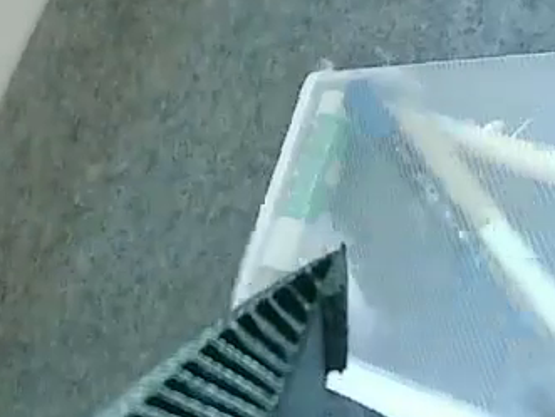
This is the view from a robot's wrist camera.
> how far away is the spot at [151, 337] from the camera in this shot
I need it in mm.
Maybe 374 mm.
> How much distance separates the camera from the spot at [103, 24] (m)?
About 0.425 m.
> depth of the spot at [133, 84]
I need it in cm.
Looks like 40.7 cm.
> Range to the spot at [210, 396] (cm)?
Maybe 9.8 cm.
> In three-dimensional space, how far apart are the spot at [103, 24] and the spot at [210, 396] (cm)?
I get 36.0 cm.
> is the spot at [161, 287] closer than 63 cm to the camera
yes
